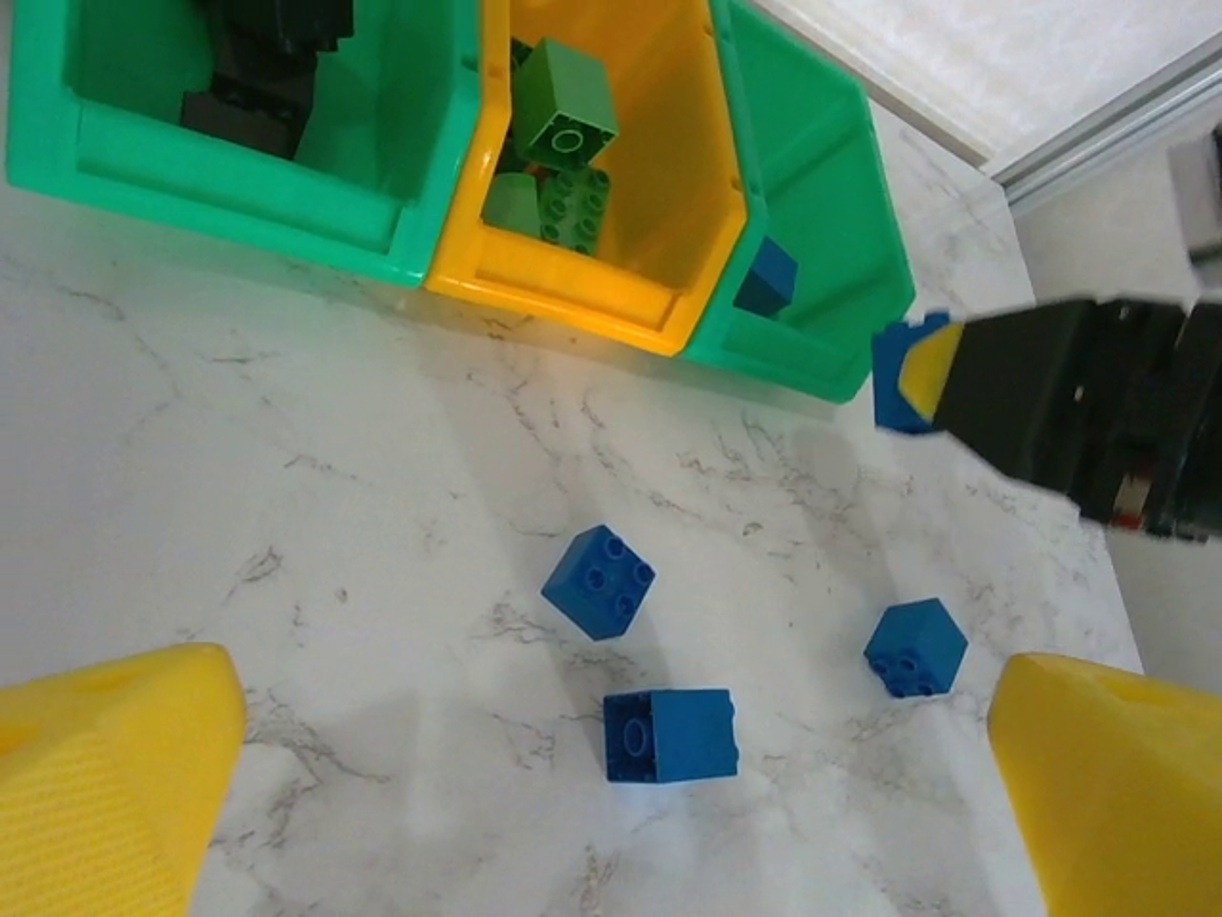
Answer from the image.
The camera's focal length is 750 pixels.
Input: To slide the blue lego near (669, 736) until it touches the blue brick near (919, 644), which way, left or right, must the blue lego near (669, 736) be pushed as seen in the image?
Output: right
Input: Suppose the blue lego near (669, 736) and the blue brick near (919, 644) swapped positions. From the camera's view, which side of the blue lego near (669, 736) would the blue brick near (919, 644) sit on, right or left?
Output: left
